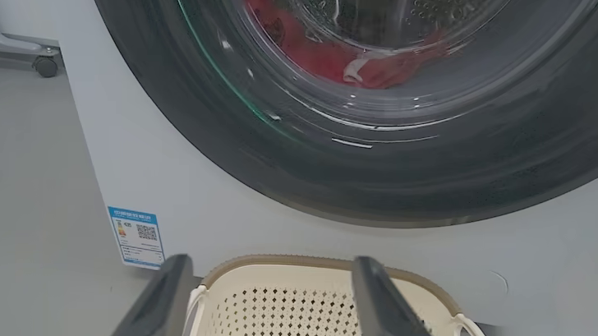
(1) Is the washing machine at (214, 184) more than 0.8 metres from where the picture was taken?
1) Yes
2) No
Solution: 2
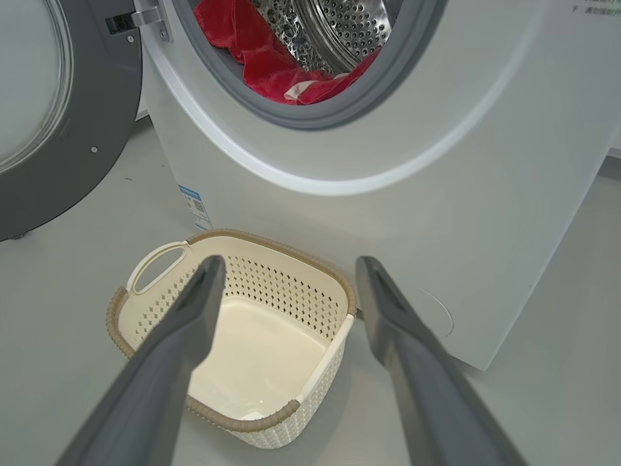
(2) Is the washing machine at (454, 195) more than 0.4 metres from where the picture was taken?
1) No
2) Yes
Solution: 1
